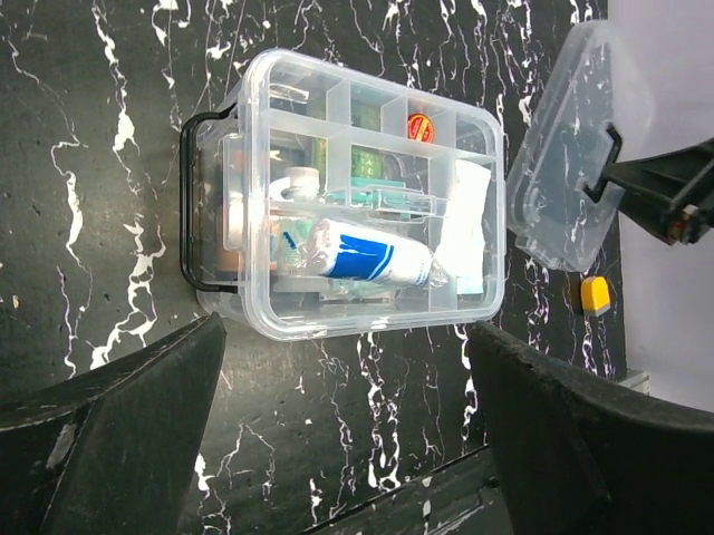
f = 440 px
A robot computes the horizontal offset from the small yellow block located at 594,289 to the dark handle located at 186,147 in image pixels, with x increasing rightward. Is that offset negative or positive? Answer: negative
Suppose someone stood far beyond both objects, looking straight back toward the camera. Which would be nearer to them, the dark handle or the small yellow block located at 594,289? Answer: the small yellow block
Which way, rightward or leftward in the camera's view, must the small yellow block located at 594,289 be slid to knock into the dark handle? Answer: leftward
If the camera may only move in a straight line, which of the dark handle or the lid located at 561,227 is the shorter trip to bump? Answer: the dark handle
